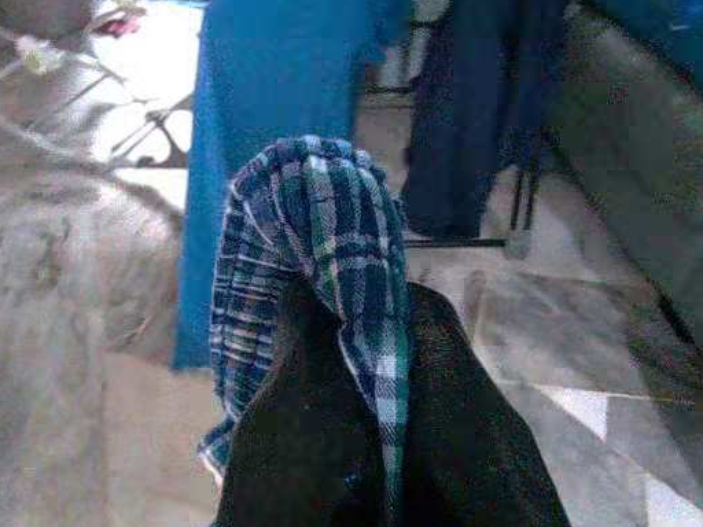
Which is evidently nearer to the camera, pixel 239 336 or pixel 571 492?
pixel 239 336

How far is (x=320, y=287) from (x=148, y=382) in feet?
3.152

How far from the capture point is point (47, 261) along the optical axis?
1.140m

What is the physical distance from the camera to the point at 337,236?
6.8 cm

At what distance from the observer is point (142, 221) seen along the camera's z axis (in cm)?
125.8

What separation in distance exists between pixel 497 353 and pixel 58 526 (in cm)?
77.8

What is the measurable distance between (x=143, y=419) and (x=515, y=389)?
2.108 feet

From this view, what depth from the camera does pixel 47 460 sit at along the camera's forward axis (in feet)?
2.701

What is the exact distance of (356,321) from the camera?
62 mm

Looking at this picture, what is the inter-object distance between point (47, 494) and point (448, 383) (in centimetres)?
91.7

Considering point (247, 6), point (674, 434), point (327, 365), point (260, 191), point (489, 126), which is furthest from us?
point (674, 434)

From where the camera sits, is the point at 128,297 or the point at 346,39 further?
the point at 128,297

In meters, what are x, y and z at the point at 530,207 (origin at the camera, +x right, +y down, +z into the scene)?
(0.378, -0.117, 1.198)

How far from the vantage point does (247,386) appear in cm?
11.6

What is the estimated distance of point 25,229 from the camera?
47.51 inches

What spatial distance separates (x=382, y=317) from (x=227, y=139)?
0.523 metres

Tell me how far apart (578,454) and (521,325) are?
280 mm

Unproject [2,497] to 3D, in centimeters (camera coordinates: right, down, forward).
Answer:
(-50.9, 34.1, 77.6)

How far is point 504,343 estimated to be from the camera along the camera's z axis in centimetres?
107.8

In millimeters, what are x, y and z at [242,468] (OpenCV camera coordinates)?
(-11, 20, 53)

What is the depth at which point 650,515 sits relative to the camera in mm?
849

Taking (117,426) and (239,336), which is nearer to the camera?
(239,336)

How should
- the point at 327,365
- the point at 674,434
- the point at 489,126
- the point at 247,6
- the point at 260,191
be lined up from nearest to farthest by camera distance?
the point at 327,365, the point at 260,191, the point at 247,6, the point at 489,126, the point at 674,434
